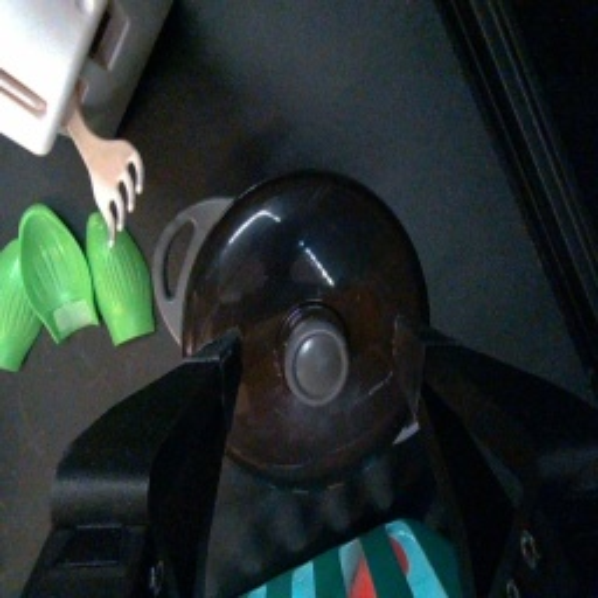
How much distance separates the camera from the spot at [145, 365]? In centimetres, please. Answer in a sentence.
By my estimate, the spot at [145, 365] is 21.5 cm from the camera.
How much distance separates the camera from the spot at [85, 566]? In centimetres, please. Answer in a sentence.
By my estimate, the spot at [85, 566] is 6.7 cm from the camera.
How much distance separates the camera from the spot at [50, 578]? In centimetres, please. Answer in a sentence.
By my estimate, the spot at [50, 578] is 6.6 cm from the camera.
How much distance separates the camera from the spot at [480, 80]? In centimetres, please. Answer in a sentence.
By my estimate, the spot at [480, 80] is 20.7 cm from the camera.
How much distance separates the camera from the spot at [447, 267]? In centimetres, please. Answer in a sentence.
By my estimate, the spot at [447, 267] is 23.0 cm from the camera.
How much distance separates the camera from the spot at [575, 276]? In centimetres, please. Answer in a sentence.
By my estimate, the spot at [575, 276] is 22.4 cm from the camera.
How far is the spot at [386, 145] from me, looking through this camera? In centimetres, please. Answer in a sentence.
The spot at [386, 145] lies at roughly 21.3 cm from the camera.
